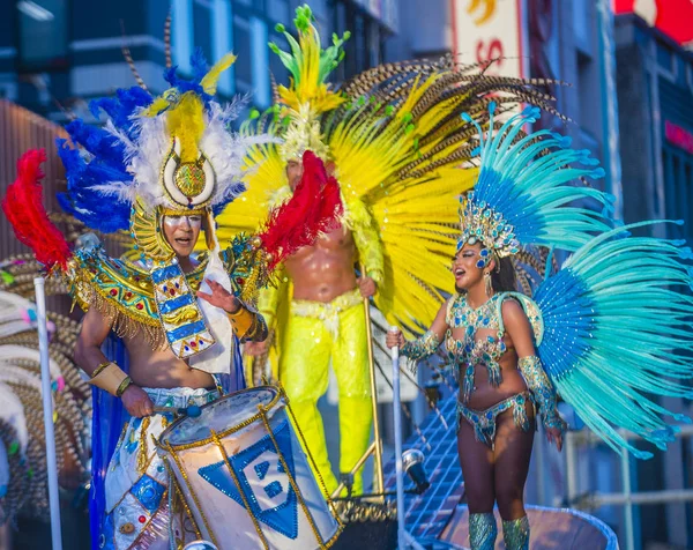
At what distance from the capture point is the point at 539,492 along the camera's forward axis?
2073 centimetres

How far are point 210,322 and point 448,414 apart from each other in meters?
6.58

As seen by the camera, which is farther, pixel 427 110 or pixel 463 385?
pixel 427 110

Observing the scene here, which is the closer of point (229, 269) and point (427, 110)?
point (229, 269)

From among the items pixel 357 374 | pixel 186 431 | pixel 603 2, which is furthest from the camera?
pixel 603 2

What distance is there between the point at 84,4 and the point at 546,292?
33.9ft

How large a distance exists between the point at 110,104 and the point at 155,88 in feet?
34.3

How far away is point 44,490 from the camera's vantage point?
1420 cm

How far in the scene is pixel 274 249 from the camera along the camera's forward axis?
31.6ft

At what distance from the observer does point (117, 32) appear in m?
20.3

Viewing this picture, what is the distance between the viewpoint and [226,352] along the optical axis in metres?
9.39

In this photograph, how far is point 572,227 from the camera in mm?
10953

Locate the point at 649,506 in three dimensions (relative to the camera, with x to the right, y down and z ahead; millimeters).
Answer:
(3142, 2400, 25016)

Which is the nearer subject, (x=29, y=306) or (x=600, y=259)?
(x=600, y=259)

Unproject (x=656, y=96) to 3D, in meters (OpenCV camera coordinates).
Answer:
(5.93, -3.41, 46.12)

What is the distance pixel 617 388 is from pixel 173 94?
260cm

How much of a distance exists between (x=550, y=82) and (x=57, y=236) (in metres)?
3.98

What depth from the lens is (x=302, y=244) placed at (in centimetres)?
970

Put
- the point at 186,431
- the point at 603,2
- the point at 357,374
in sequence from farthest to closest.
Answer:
the point at 603,2 → the point at 357,374 → the point at 186,431

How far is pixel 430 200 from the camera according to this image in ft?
44.0

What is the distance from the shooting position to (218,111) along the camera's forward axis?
31.4 ft

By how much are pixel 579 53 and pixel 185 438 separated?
96.6ft

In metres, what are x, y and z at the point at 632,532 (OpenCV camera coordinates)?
(2.15, 1.93, 18.12)
